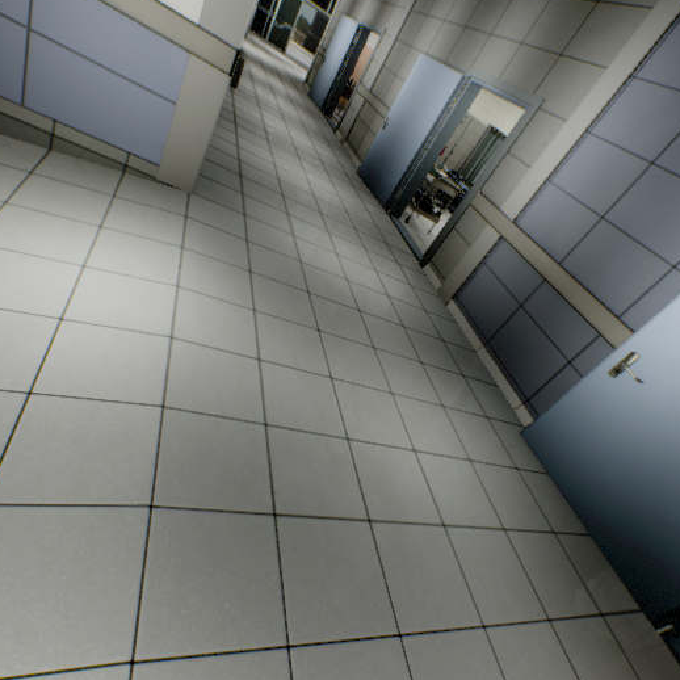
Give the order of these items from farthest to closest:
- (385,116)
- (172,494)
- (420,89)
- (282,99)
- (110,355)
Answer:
(282,99), (385,116), (420,89), (110,355), (172,494)

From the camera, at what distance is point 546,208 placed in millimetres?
4164

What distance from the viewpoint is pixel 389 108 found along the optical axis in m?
7.97

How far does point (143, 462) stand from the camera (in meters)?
1.68

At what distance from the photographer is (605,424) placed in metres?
2.90

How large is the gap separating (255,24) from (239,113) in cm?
1427

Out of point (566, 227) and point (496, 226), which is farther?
point (496, 226)

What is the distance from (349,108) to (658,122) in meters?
7.58

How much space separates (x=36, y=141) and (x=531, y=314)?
4.33 metres

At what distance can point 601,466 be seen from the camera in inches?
112

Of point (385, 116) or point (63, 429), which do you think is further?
point (385, 116)

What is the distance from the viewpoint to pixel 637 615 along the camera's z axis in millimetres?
2466

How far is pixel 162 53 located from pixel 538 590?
4265 mm

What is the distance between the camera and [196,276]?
2860 millimetres

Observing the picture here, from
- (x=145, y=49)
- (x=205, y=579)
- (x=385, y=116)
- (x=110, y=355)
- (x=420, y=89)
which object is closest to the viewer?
(x=205, y=579)

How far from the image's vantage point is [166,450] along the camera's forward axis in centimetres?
176

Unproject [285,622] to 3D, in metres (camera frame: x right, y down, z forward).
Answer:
(-0.20, 1.03, 1.46)

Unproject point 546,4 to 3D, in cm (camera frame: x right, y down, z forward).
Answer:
(235, -378, 500)

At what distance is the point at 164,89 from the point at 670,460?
4335 millimetres

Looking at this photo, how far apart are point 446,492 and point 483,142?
9430mm

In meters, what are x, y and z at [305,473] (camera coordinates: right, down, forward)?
(-0.17, 0.66, 2.03)

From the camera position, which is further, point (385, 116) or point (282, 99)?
point (282, 99)

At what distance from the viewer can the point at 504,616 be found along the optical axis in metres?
1.96
